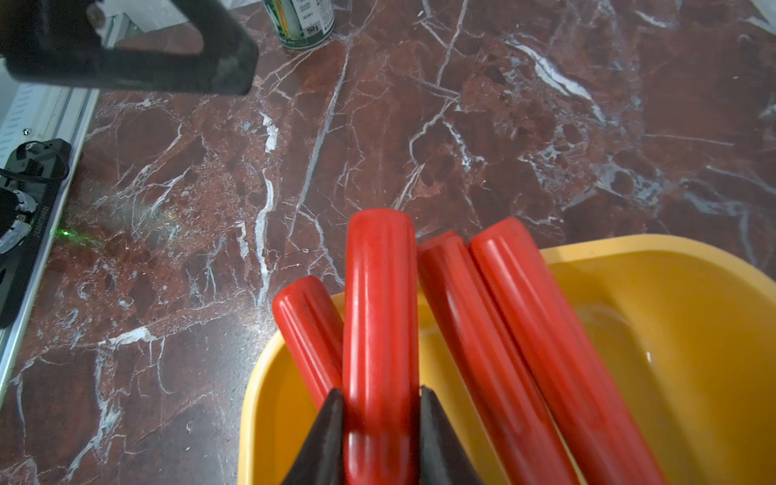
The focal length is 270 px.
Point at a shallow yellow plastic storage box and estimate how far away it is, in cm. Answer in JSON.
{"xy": [675, 307], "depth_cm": 14.3}
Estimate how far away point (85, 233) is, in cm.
27.4
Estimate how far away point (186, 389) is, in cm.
21.0
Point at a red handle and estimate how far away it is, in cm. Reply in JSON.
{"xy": [588, 408], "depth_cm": 9.4}
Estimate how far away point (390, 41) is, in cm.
30.1
